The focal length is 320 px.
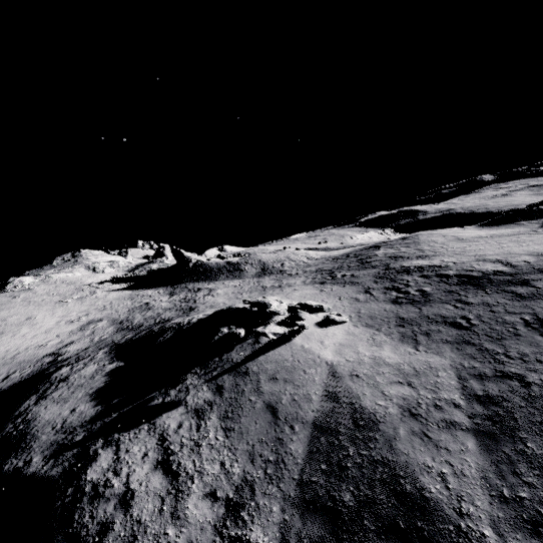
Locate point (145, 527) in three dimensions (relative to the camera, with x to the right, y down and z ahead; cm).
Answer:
(-269, 554, 735)

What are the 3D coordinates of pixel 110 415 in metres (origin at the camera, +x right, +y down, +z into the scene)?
(-5.39, 4.85, 11.37)

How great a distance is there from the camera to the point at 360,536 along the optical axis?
621 centimetres

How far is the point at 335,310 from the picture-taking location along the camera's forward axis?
56.4 ft

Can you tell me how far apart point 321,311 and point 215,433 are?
8917 millimetres

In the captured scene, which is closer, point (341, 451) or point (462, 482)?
point (462, 482)

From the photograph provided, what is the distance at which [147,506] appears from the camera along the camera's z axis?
778cm

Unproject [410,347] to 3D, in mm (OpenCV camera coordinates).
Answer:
(5082, 2752, 11509)

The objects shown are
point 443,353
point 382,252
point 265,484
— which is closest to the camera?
point 265,484

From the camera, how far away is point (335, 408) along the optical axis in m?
9.44

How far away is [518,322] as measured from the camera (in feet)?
35.8

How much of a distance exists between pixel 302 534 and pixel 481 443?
4.36 meters

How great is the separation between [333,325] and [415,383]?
5590 millimetres

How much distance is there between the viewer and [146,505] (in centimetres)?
781

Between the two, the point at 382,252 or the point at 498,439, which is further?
the point at 382,252

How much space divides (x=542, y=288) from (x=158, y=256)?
2842 inches

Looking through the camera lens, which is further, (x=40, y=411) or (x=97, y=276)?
(x=97, y=276)

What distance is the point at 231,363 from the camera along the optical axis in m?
13.0

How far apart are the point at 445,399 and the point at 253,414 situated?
18.2 feet

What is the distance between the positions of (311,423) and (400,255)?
20270mm

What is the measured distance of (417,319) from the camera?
13.4 m

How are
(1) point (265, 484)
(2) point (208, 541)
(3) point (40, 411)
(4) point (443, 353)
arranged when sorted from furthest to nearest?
(3) point (40, 411) → (4) point (443, 353) → (1) point (265, 484) → (2) point (208, 541)

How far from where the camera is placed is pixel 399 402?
8904 mm
